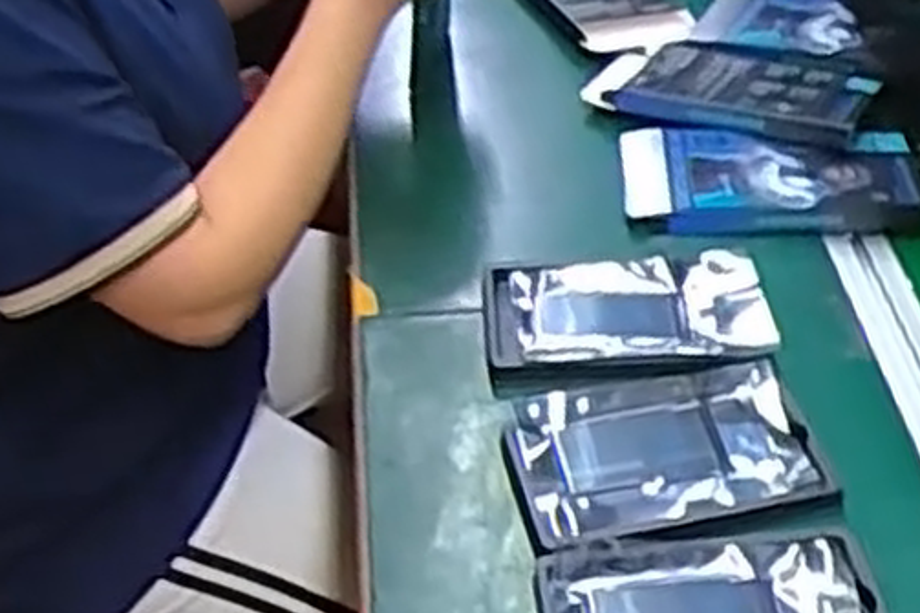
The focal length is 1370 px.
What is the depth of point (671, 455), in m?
0.714
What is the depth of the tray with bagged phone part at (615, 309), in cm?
80.0
